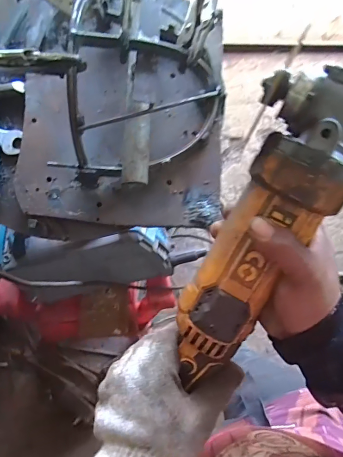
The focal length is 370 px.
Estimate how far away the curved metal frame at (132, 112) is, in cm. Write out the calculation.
Edge pixels: (66, 90), (223, 90)
Real span ≈ 19.7 cm
Span in the image = 223 - 66 = 157 px
Depth = focal length * real span / span in the image = 370 * 19.7 / 157 = 46.4 cm
